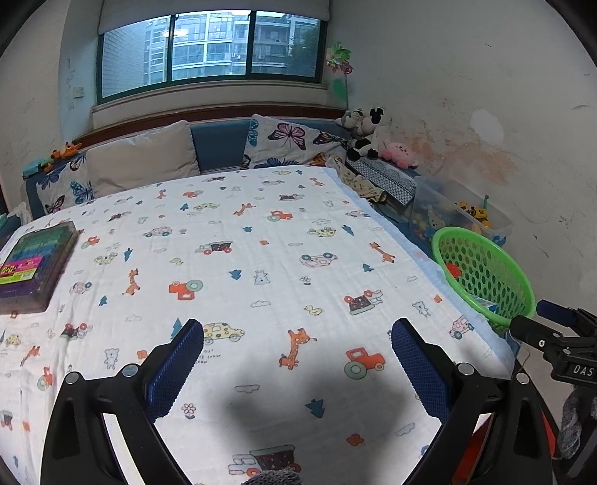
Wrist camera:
i need the depth for the spot at pixel <346, 119> Relative to the camera, the spot at pixel <346, 119> sits at a depth of 53.1 inches.
Based on this photo, what's the distance between the spot at pixel <163, 438> and the spot at pixel <347, 84>? The spot at pixel <163, 438> and the spot at pixel <347, 84> sit about 80.8 inches from each other.
Which is closest to the camera between the spot at pixel <357, 441> and the spot at pixel <342, 125>? Between the spot at pixel <357, 441> and the spot at pixel <342, 125>, the one that comes first in depth is the spot at pixel <357, 441>.
